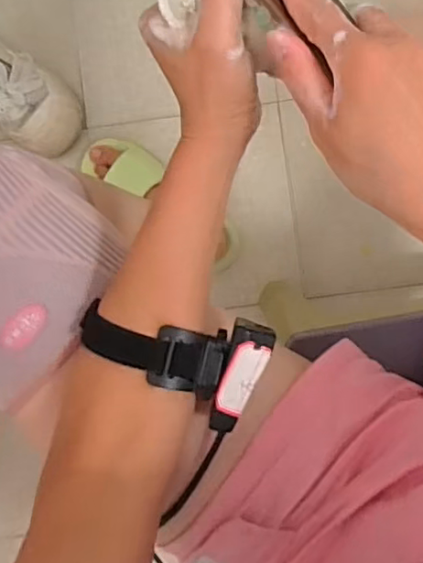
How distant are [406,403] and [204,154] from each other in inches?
11.28

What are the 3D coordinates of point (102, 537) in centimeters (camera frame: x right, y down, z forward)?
(-5.4, 12.7, 32.7)

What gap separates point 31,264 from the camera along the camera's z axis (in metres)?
0.379

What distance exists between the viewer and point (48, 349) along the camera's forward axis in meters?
0.390

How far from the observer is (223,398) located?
15.28 inches

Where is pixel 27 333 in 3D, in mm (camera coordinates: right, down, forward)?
(-114, 28, 382)

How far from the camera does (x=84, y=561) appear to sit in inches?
12.41

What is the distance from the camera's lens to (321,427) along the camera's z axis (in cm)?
45.5

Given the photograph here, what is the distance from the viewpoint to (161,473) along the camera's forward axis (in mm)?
369

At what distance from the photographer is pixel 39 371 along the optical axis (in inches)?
15.47

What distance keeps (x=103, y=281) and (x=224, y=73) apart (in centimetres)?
17.0

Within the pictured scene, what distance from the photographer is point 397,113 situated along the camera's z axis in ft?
0.849

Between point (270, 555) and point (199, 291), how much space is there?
20.6cm

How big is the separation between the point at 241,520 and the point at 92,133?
1.994 ft

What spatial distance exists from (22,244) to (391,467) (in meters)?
0.305

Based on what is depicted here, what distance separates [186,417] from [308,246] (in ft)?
1.594

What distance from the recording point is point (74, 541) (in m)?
0.324

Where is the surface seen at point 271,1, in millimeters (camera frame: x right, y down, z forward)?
(33, -152, 285)
